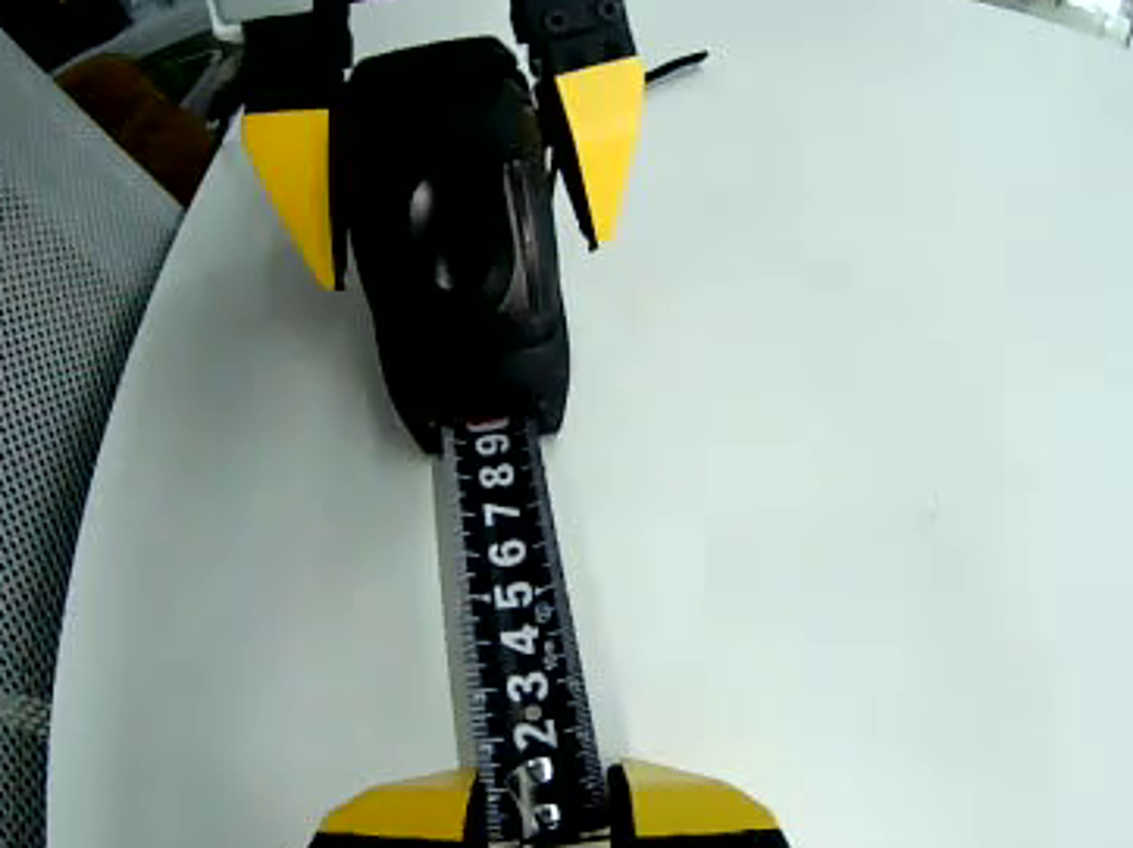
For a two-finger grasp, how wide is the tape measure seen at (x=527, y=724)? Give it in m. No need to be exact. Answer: 0.02
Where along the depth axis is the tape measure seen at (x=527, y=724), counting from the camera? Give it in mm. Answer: 118
